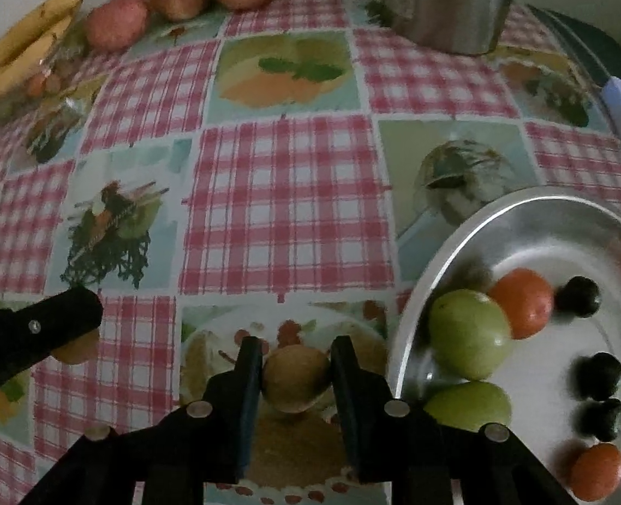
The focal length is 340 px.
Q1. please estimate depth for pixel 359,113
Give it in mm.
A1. Somewhere near 217 millimetres.

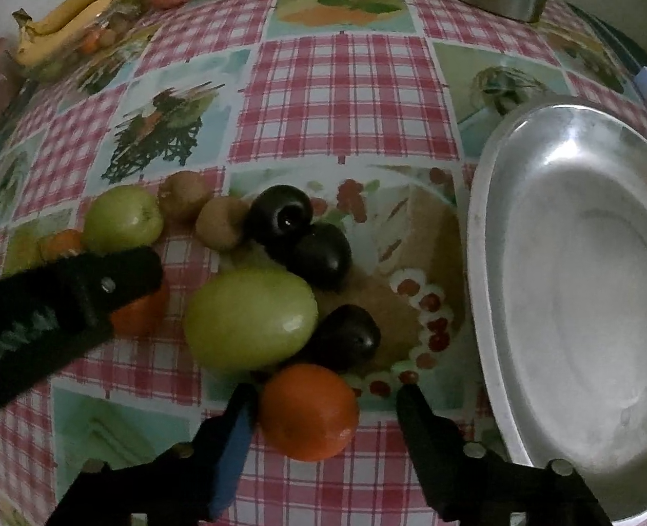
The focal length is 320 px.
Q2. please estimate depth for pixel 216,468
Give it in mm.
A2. Somewhere near 62 millimetres.

